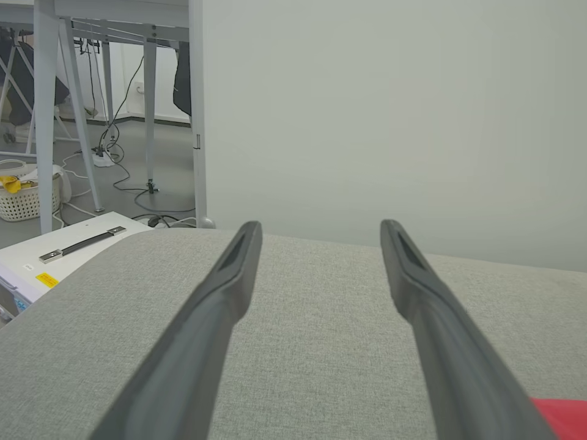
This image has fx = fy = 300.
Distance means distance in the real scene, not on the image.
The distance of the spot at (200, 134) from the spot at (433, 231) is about 21.5 in.
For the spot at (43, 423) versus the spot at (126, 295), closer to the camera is the spot at (43, 423).
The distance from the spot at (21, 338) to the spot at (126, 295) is 3.5 in.
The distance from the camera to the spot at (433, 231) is 25.2 in.
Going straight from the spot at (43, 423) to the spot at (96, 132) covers 87.5 in.
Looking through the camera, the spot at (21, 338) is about 10.6 in away.
